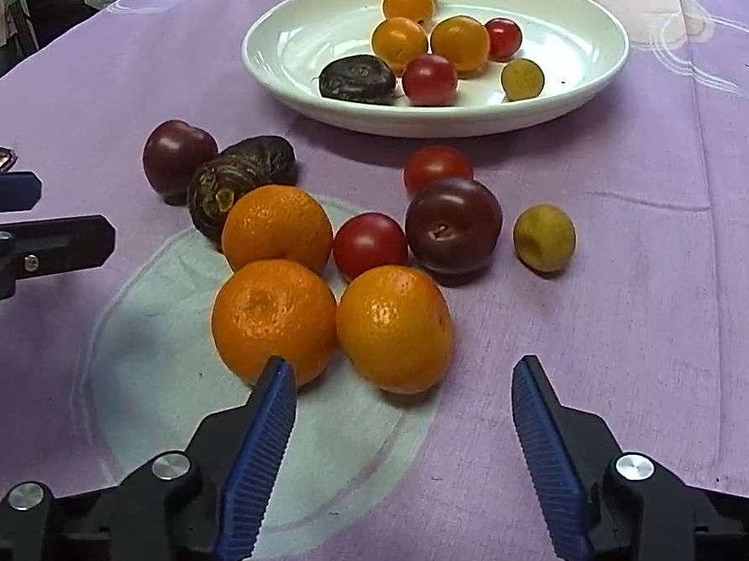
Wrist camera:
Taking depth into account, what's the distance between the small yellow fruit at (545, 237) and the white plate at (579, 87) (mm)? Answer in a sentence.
The real-world distance between the small yellow fruit at (545, 237) and the white plate at (579, 87) is approximately 93 millimeters.
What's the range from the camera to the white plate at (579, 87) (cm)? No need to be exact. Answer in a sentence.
In camera coordinates, the white plate at (579, 87) has a depth of 24 centimeters.
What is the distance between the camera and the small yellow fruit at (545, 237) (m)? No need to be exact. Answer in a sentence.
The depth of the small yellow fruit at (545, 237) is 0.20 meters.
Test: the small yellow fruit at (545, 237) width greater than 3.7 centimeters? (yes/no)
No
